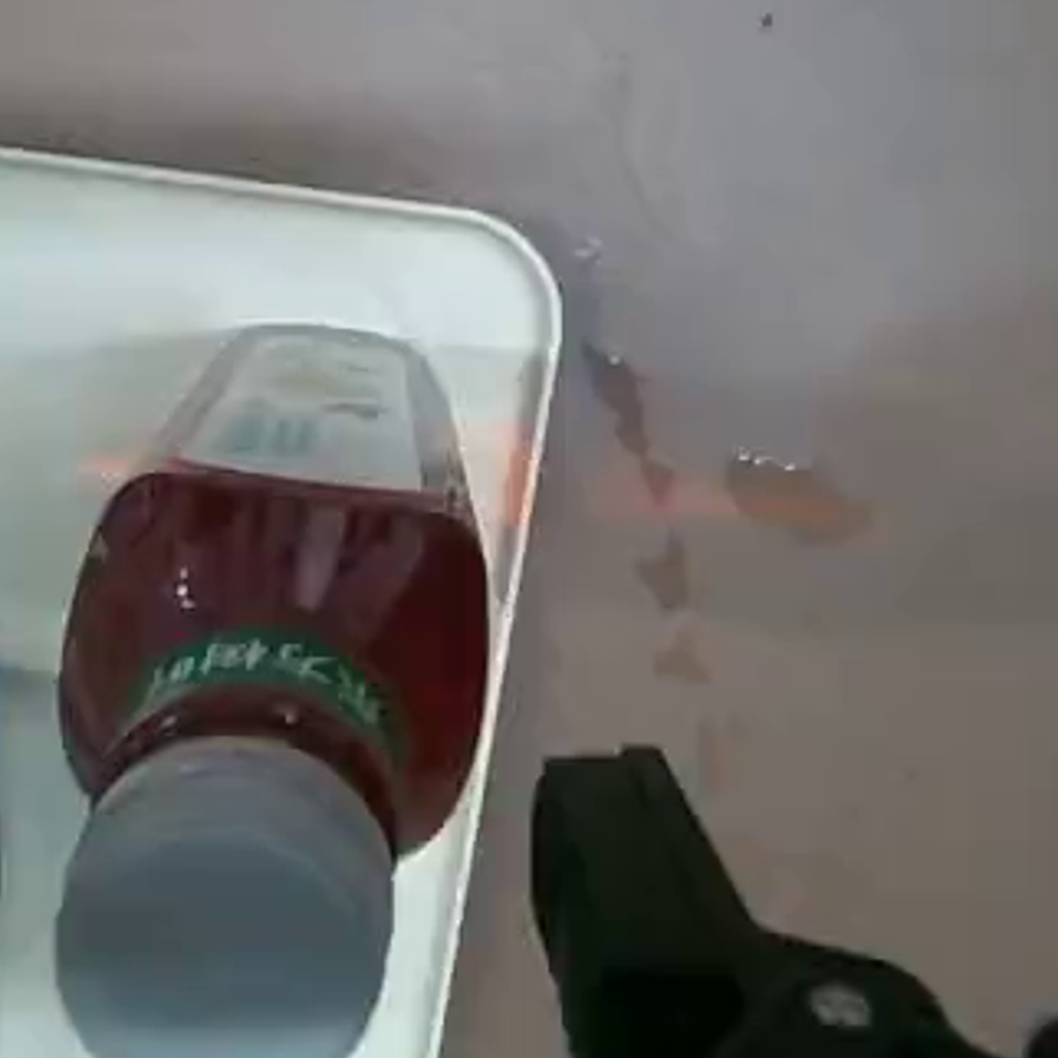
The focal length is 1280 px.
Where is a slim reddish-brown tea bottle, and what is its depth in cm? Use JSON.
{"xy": [277, 662], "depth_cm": 17.8}
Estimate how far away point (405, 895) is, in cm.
41.5
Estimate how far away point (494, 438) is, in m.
0.385
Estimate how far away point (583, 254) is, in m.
0.375
